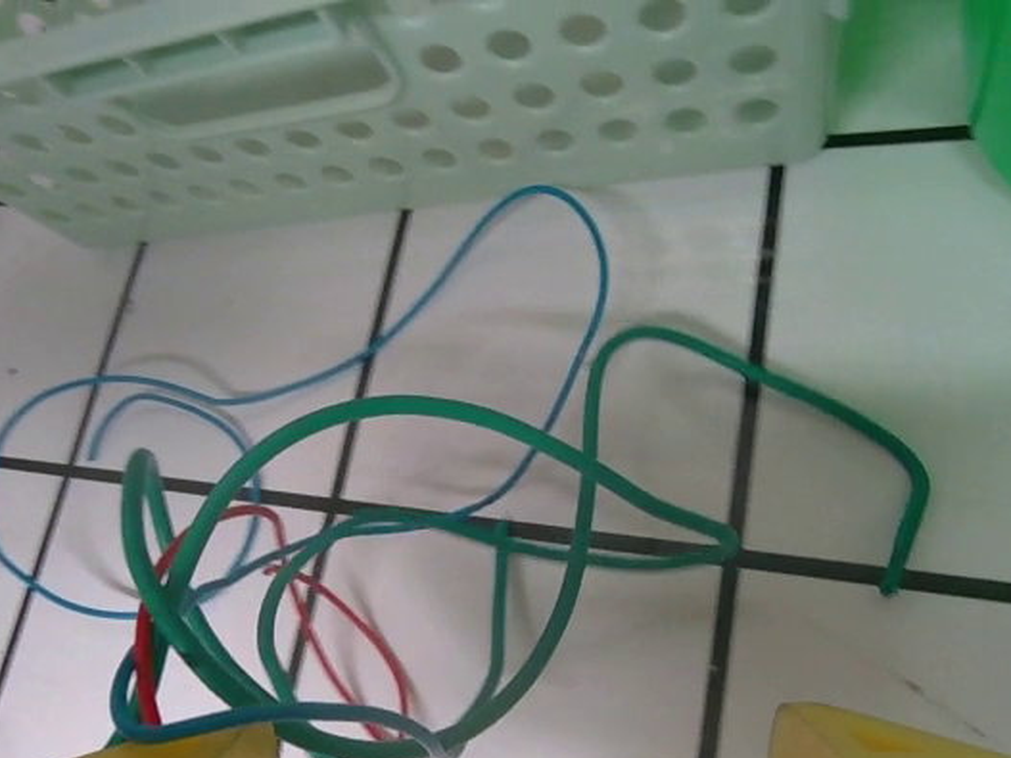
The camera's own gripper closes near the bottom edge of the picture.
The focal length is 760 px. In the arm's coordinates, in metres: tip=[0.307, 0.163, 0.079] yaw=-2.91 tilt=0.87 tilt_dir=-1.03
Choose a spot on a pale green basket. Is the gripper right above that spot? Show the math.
Pale green basket: at (469, 77)
Going straight down, the gripper lands at: (637, 747)
Gap right in the picture ≈ -0.014 m
Gap up in the picture ≈ 0.129 m
Picture right, in the arm's axes = (cos(yaw), sin(yaw)) = (cos(-2.91), sin(-2.91)) = (-0.973, -0.230)
Picture up, in the arm's axes = (-sin(yaw), cos(yaw)) = (0.230, -0.973)
Move = gap right · picture right + gap up · picture up = -0.014 · (-0.973, -0.230) + 0.129 · (0.230, -0.973) = (0.043, -0.122) m
Target = tip + move = (0.307, 0.163) + (0.043, -0.122) = (0.350, 0.041) m
Length of the move = √(0.043² + (-0.122)²) = 0.129 m
Lined up (within 0.02 m)? 0.129 ≥ 0.02, so no
